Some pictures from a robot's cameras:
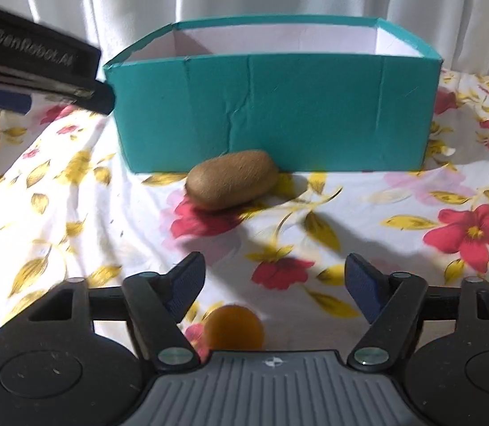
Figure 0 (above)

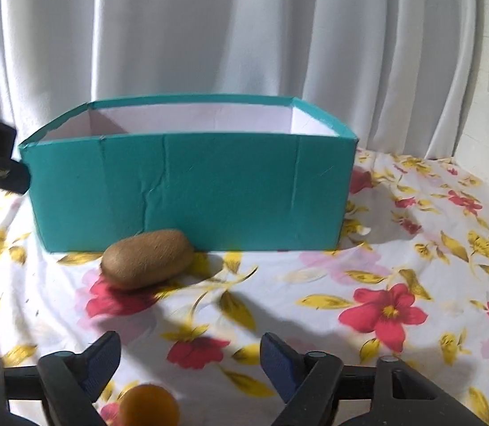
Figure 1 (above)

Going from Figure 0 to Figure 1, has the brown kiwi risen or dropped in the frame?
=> dropped
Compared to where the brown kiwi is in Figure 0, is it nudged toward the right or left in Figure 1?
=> left
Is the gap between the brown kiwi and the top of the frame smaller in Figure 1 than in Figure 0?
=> no
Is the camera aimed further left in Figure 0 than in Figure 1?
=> yes
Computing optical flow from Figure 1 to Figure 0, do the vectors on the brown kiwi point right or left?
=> right
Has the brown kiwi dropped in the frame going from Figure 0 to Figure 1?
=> yes
